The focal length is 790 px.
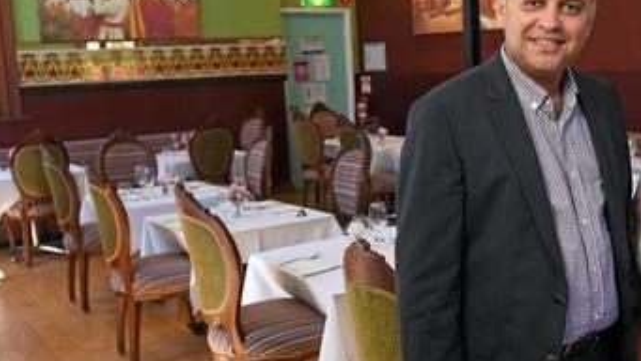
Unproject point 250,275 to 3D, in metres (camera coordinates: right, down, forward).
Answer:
(-0.31, 0.43, 3.73)

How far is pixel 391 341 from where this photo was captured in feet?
6.91

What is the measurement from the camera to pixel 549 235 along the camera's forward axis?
1467 millimetres

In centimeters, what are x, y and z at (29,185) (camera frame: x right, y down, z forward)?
(-222, 3, 647)

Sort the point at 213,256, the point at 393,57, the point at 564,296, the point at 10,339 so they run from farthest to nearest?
the point at 393,57, the point at 10,339, the point at 213,256, the point at 564,296

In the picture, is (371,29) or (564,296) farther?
(371,29)

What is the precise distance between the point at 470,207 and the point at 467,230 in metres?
0.05

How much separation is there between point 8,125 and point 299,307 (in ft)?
17.3

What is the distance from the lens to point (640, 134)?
6205mm

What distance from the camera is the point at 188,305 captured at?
4.96 m

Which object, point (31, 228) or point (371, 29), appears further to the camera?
point (371, 29)

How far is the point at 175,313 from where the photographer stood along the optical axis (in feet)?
17.3

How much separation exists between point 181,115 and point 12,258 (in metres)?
2.41

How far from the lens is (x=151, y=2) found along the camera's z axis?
837 cm

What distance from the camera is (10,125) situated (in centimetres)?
786

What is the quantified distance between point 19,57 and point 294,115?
2.76m

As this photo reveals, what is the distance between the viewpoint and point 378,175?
23.1 feet

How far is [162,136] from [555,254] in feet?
24.0

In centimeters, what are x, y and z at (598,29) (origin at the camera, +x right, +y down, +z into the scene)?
(246, -134, 673)

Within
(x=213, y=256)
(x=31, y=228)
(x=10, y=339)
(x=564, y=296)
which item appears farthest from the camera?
(x=31, y=228)

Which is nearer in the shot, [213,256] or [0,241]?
[213,256]

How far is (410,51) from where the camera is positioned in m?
9.01

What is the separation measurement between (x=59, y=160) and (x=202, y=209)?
2778 mm
